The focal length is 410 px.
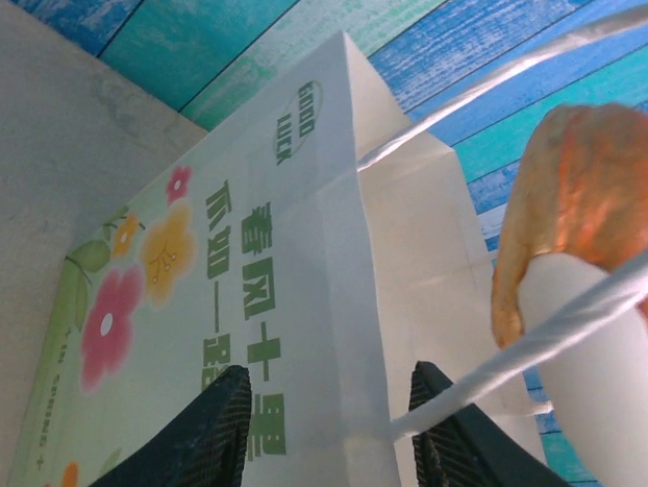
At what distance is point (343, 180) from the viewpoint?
134mm

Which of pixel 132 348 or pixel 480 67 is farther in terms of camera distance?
pixel 480 67

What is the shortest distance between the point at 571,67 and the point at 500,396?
447 millimetres

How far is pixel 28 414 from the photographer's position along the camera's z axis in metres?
0.250

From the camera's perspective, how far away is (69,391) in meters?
0.223

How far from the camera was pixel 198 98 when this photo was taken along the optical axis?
463mm

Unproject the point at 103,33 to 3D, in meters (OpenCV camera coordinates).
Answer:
(-0.213, -0.203, 0.391)

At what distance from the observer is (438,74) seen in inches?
18.14

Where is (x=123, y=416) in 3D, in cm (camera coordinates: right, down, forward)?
(-8.9, 7.7, 18.0)

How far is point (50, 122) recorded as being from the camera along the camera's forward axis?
0.332 meters

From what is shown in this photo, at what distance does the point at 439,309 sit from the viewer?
0.204m

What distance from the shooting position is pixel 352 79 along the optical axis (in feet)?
0.518

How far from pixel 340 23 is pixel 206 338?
0.360 meters

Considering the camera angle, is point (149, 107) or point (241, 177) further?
point (149, 107)

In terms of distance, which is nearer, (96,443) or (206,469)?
(206,469)

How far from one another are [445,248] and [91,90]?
35.3cm

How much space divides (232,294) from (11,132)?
272 millimetres

